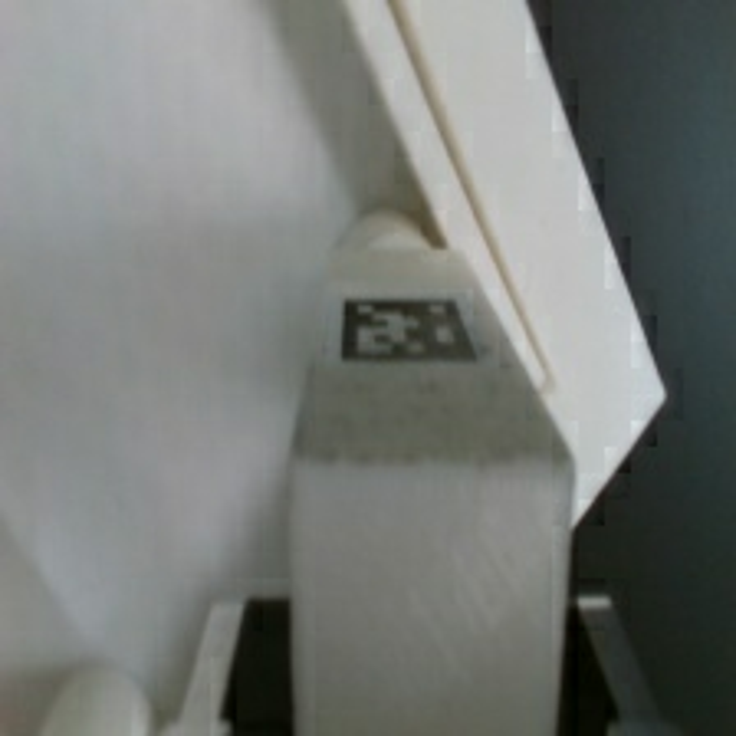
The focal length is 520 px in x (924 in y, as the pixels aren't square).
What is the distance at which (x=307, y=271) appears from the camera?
14.3 centimetres

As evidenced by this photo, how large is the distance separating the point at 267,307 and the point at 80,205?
1.97 inches

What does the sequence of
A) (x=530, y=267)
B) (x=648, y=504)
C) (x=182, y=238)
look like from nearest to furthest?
(x=530, y=267)
(x=182, y=238)
(x=648, y=504)

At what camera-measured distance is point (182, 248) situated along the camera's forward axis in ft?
0.458

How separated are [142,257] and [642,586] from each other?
6.26 inches

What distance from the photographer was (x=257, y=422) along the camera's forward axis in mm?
148

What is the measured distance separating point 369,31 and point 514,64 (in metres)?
0.031

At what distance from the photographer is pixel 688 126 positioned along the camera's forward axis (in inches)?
5.66

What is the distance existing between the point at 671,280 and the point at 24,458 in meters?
0.186

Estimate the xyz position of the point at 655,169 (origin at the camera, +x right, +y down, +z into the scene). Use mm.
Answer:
(78, -30, 145)

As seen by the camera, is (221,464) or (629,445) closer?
(629,445)

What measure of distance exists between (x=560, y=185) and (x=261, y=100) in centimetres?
7.5

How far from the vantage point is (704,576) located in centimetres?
16.6

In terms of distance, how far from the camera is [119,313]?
141mm

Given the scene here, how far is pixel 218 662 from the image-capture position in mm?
78

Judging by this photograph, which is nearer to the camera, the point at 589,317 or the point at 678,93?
the point at 589,317

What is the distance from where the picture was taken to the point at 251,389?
0.147m

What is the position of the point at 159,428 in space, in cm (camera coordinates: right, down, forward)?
(-6.0, 1.1, 14.7)

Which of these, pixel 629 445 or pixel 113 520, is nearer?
pixel 629 445

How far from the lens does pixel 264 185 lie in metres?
0.139

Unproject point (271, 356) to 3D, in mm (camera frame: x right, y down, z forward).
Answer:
(-29, -1, 146)

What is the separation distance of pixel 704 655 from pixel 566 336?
99mm

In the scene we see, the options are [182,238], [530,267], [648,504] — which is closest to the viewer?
[530,267]
